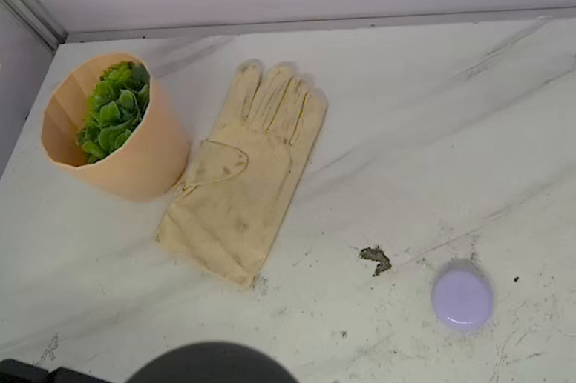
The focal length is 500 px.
If a scanner bar swept this photo starting at its right side, which would it pass over sooner, the green plant or the beige glove?
the beige glove
If the arm reached for the image centre instead of the green plant, which way would it need to shift to reach the green plant, right or left?
left
